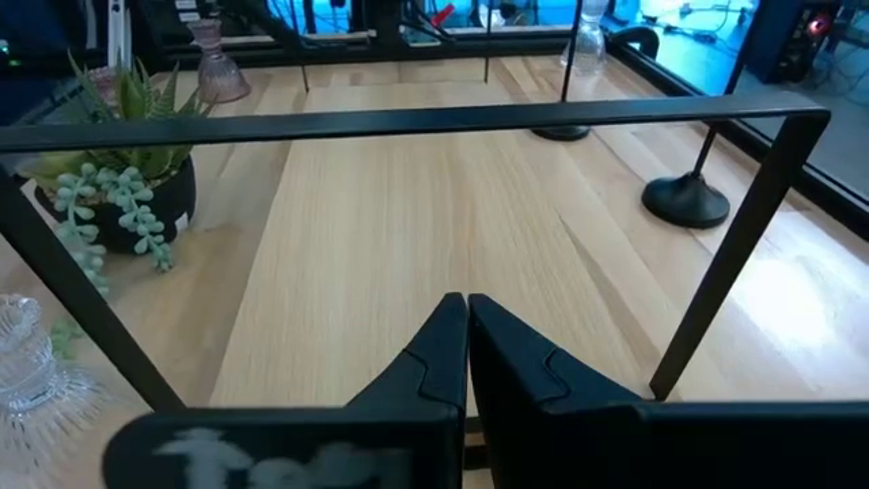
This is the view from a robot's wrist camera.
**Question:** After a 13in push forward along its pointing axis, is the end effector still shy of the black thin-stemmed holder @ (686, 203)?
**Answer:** No.

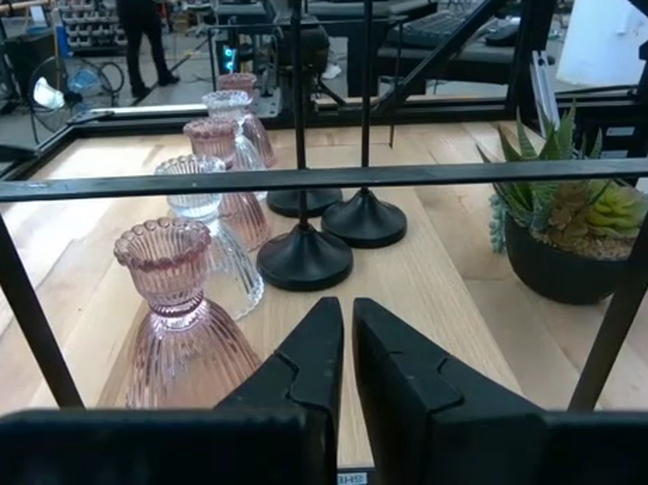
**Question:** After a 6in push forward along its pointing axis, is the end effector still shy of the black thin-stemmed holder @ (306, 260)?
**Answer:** Yes.

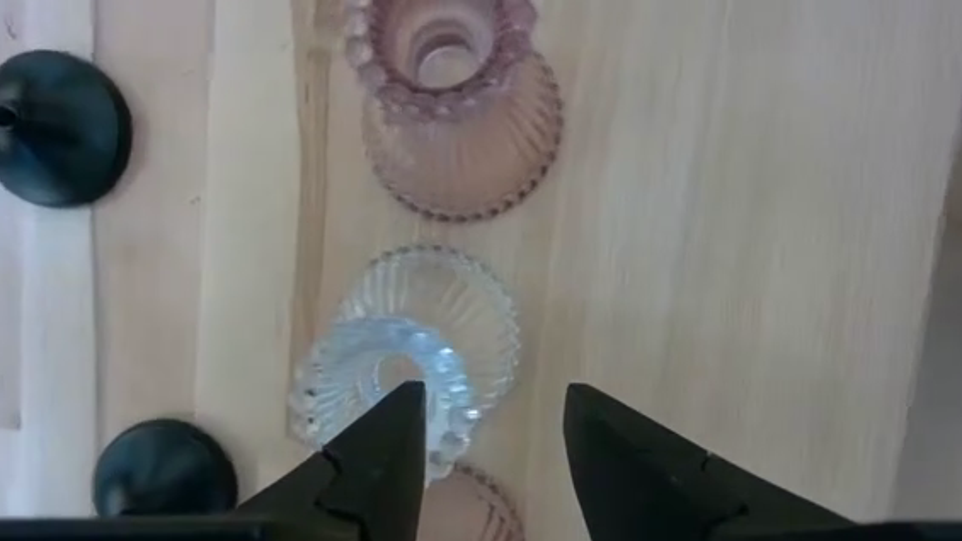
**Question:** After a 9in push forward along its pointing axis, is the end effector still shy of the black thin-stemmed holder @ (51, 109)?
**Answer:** No.

